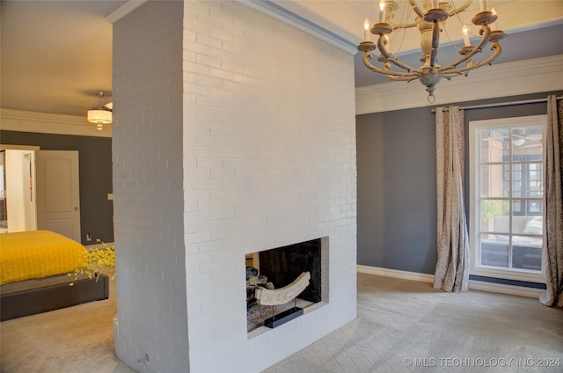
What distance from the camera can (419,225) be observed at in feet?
16.1

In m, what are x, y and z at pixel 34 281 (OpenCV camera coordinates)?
(-2.61, 1.00, 3.92)

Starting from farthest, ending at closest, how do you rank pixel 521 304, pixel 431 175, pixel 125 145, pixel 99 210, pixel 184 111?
pixel 99 210 > pixel 431 175 > pixel 521 304 > pixel 125 145 > pixel 184 111

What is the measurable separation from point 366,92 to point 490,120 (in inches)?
64.1

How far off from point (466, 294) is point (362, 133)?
8.15ft

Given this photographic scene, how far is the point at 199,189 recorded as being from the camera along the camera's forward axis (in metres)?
2.26

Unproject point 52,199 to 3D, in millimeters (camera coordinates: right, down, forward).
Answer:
(-4175, 232, 6758)

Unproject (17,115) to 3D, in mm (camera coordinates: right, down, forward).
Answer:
(-4524, -1212, 6348)

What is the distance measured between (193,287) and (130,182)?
93 centimetres

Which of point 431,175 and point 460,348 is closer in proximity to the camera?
point 460,348

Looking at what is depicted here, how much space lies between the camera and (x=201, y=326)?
7.48ft

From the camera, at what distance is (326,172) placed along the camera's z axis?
3.25 metres

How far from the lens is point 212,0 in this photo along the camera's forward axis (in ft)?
7.63

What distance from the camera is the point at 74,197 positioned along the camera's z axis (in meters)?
7.02

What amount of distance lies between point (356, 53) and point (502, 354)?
2.90 metres

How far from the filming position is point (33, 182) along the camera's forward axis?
6.55m

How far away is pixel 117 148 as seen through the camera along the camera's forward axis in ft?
9.08

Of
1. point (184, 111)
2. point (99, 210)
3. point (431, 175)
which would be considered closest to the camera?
point (184, 111)

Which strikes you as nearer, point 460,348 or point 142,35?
point 142,35

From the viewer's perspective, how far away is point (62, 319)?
3719mm

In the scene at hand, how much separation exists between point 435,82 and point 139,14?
2.01 metres

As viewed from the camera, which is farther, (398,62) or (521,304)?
(521,304)

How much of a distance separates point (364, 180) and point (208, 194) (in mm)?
3503
